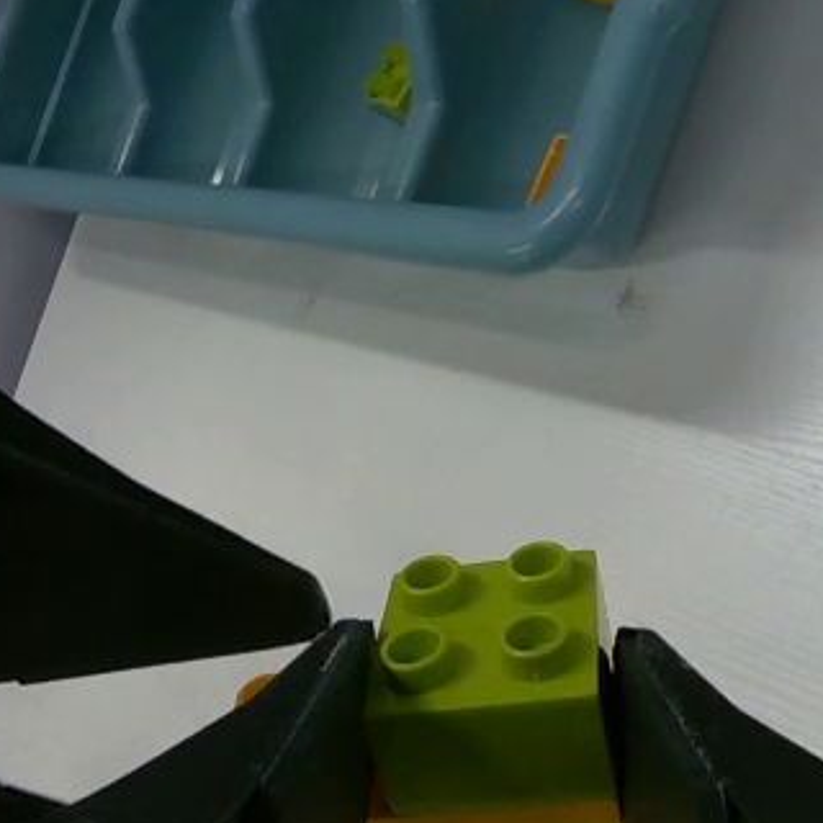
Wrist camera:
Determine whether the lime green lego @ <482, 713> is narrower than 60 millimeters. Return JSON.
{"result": true}
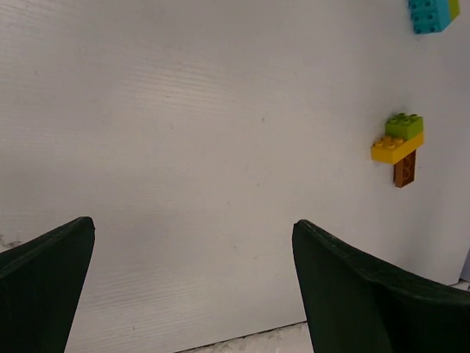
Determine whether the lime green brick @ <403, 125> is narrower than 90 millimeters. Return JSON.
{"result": true}
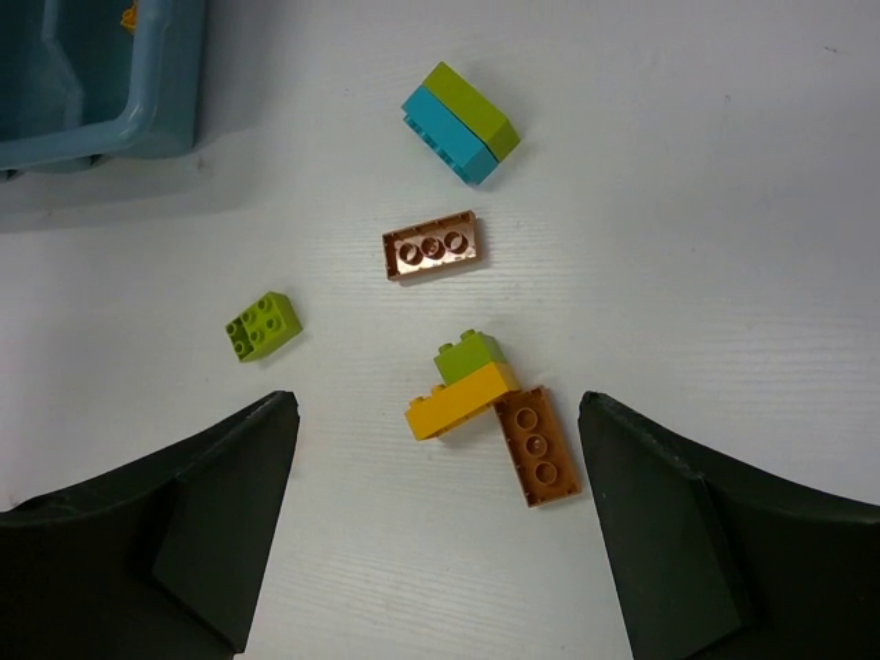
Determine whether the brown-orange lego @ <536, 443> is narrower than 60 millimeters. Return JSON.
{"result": true}
